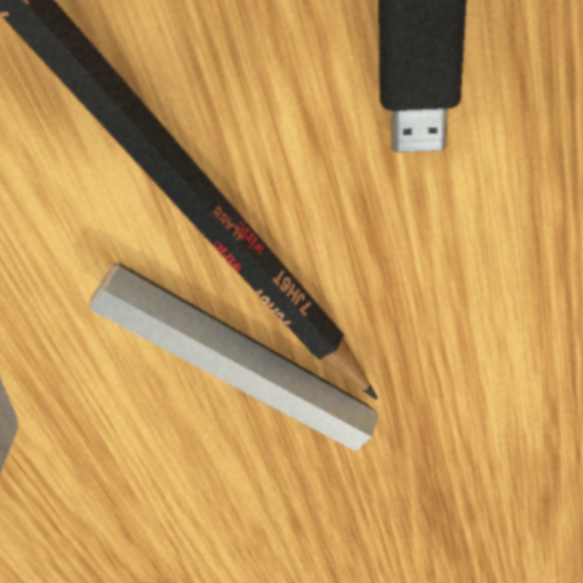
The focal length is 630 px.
Prompt: distance left right from fingers to the driver bit at column 231, row 355?
Response: left 20 millimetres

Prompt: Is the pencil at column 153, row 148 to your left, gripper-wise?
Response: yes

Prompt: Along the gripper's pointing direction, would the plug at column 421, row 22 lie beyond a 40 millimetres advance?
Response: no

Prompt: Find the offset of point column 414, row 212 from the fingertip point, expressed in the gripper frame.
Response: right 11 millimetres, up 15 millimetres, forward 21 millimetres

Prompt: Vertical misalignment, gripper frame, to the plug at column 421, row 22: how much and which way?
Response: up 47 millimetres

Prompt: Along the approach direction, how far is the pencil at column 153, row 148 past the fingertips?
Response: 14 millimetres

Prompt: Robot self-check: advance 26 millimetres in gripper direction; still short of the driver bit at column 231, row 355?
Response: no

Prompt: Fingertips: closer than 70 millimetres to point column 575, row 310?
Response: yes

